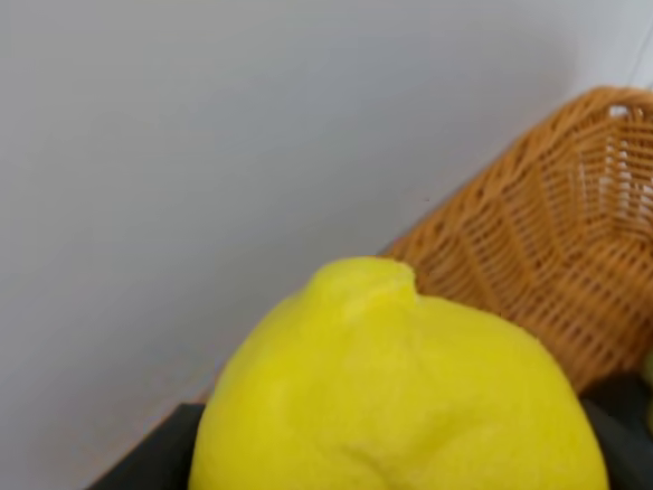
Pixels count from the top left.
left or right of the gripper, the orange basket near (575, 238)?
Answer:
Pretty sure it's right.
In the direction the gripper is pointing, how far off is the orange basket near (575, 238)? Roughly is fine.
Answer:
The orange basket near (575, 238): 0.18 metres.
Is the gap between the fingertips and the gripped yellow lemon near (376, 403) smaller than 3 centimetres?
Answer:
no
